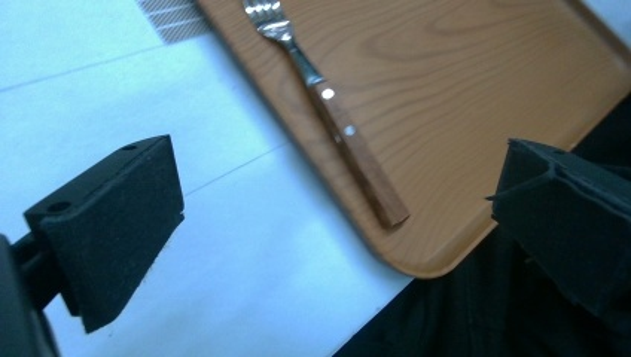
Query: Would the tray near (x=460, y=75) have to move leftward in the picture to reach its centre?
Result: Yes.
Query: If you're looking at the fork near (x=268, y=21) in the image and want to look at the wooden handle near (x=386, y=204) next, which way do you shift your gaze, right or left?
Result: Right.
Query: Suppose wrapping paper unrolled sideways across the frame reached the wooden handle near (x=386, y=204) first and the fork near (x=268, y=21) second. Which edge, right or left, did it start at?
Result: Right.
